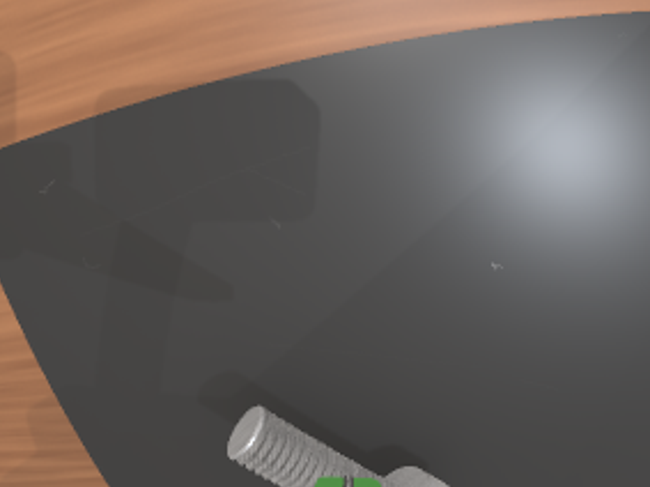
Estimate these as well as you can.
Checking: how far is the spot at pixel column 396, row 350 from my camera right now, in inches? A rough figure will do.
7 in.
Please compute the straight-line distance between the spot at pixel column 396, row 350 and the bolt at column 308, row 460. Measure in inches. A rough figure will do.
2 in.
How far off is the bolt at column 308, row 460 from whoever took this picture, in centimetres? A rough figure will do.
16 cm.
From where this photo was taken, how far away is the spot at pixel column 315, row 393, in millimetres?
180 mm.
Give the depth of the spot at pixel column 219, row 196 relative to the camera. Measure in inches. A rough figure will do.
6 in.
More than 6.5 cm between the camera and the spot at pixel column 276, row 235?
Yep.
